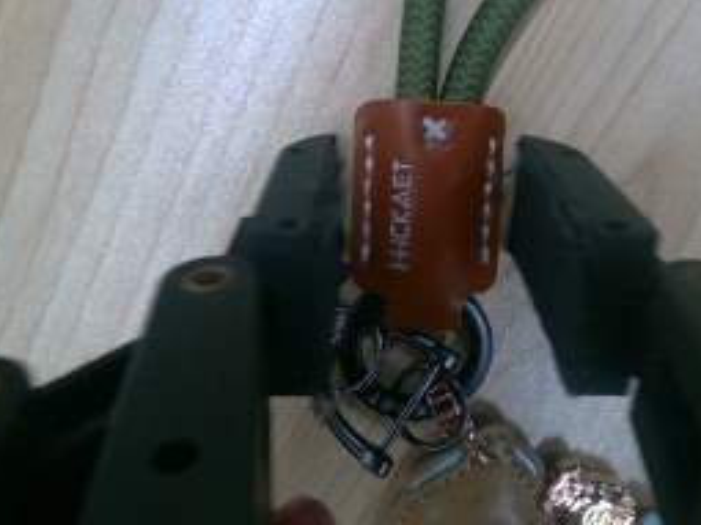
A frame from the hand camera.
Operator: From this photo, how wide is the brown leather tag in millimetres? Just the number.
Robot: 22
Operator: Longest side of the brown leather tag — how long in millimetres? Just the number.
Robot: 39
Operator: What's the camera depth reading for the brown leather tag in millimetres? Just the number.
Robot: 97
